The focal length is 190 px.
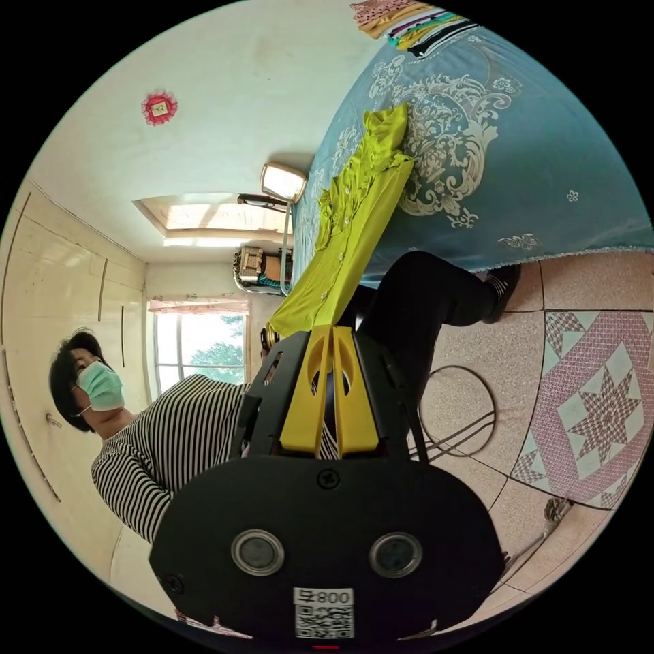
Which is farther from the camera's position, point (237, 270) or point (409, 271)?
point (237, 270)

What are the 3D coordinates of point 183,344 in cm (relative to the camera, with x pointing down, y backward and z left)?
(31.5, -425.2, 391.1)

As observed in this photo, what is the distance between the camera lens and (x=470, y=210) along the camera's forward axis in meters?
0.294

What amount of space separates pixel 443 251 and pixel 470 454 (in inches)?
45.04

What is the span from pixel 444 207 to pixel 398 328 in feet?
0.988

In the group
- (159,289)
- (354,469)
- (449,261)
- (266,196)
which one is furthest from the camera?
(159,289)

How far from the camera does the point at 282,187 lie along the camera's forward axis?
1.714m

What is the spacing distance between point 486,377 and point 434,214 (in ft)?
2.957

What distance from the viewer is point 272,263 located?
3.847 metres

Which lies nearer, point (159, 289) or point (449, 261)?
point (449, 261)

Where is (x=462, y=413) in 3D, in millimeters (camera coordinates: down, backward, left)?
(482, -919, -797)

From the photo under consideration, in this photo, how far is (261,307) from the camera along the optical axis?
4646 millimetres

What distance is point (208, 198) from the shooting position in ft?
6.251

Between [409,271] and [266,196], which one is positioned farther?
[266,196]

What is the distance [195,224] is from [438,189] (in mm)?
3818

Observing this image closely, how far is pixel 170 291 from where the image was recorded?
12.280ft

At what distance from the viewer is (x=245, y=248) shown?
3460 millimetres

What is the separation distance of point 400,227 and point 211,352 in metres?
5.329

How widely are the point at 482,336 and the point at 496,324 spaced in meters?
0.109

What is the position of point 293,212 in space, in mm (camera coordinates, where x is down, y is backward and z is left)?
(-1422, -1983, 418)

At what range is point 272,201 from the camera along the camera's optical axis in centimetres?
208.5

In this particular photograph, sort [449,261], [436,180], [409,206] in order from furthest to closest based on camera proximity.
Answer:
[449,261] → [409,206] → [436,180]

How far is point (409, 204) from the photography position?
40.1 centimetres
